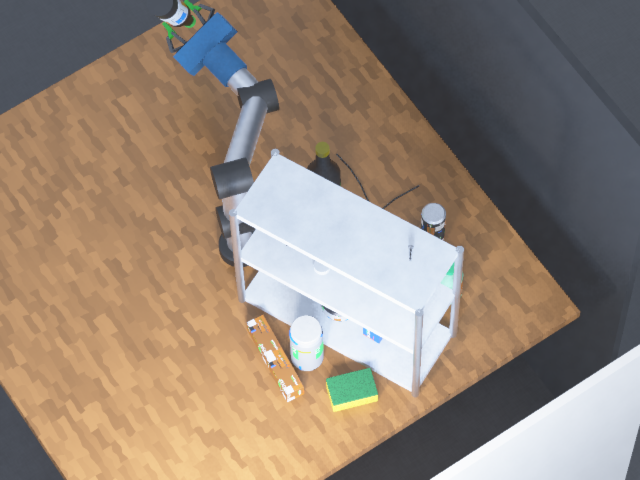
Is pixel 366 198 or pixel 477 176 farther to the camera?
pixel 477 176

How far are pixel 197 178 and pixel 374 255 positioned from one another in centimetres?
70.0

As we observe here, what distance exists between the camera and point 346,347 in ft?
17.39

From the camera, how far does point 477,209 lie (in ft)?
17.93

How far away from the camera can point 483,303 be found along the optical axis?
536.0cm

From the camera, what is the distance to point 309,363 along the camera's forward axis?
17.230 ft

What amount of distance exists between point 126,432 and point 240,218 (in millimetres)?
571

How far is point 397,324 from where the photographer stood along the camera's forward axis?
5.10 meters

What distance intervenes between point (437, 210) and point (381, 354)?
337 mm

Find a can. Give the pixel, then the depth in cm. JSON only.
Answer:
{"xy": [434, 220], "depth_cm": 530.3}

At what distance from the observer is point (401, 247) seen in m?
4.96

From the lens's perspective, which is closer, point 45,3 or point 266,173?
point 266,173

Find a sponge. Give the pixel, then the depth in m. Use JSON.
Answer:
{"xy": [351, 389], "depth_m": 5.231}

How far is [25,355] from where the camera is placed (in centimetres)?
532.1

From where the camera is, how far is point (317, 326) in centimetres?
517.8

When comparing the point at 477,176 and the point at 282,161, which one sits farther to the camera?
the point at 477,176

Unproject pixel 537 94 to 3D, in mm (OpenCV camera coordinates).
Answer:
(467, -312, 5228)

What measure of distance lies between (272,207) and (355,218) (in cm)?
17.2

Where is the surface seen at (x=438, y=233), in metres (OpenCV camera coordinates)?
(0.260, -0.014, 5.348)
